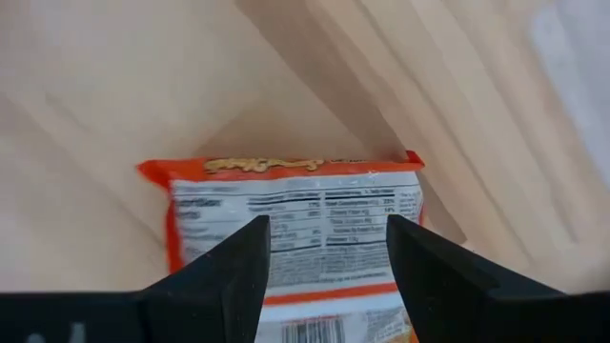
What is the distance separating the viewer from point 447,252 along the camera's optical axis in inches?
2.99

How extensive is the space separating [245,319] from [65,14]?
157 mm

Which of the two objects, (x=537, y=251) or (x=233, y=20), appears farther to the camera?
(x=537, y=251)

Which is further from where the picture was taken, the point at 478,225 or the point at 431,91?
the point at 478,225

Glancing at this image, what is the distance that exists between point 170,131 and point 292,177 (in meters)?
0.07

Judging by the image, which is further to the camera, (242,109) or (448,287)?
(242,109)

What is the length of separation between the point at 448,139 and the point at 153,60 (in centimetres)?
16.5

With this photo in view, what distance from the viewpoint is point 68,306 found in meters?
0.04

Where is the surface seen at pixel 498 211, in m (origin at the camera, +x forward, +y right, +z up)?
(0.198, 0.125, -0.024)

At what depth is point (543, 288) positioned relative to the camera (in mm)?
61

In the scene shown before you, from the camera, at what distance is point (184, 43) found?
150 mm

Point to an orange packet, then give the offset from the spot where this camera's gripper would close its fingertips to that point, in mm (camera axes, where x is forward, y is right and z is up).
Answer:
(296, 224), offset (35, -13, -5)

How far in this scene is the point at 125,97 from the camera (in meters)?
0.15

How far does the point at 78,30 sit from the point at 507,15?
0.726 feet

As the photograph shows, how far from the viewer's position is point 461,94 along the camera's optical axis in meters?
0.18

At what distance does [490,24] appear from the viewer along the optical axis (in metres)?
0.17

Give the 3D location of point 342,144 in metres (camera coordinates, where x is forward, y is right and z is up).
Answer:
(0.173, 0.022, 0.016)

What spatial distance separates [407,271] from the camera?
0.09 m
